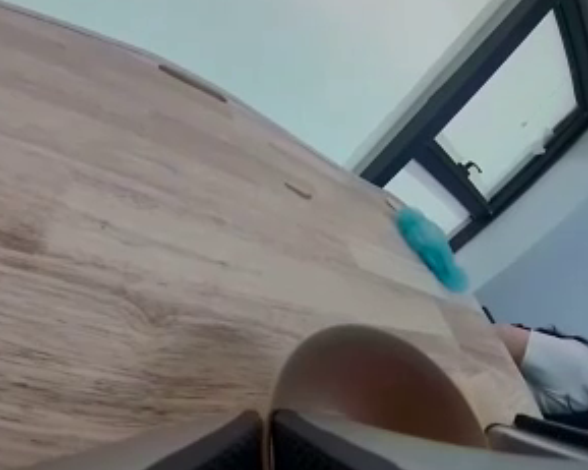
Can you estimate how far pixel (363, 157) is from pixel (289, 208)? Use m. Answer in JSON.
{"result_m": 0.883}
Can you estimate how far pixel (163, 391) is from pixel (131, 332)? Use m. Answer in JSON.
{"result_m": 0.031}
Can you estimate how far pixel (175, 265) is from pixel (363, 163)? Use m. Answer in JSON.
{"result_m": 1.051}
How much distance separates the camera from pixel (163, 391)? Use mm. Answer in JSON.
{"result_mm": 116}
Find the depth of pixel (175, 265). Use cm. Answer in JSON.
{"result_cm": 17.1}
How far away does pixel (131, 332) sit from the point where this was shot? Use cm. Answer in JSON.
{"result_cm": 12.5}
